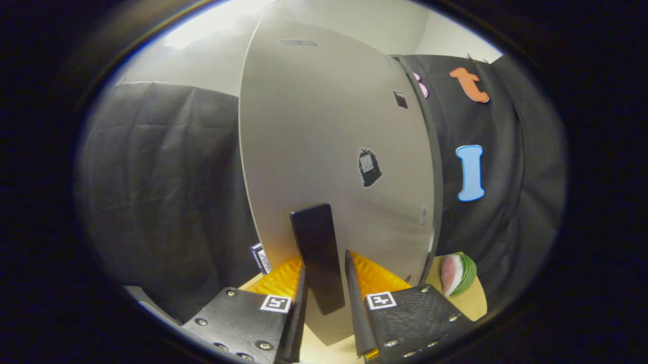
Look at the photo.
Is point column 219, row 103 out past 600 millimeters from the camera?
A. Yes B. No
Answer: A
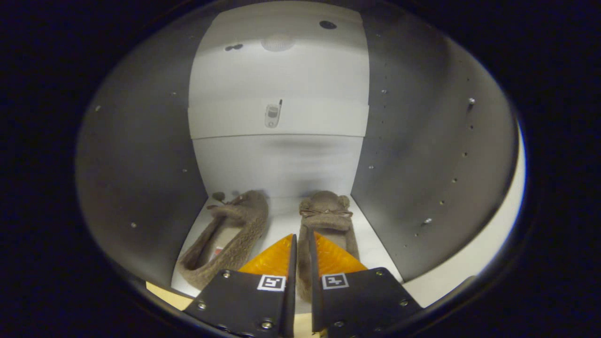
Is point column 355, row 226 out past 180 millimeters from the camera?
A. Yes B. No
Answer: A
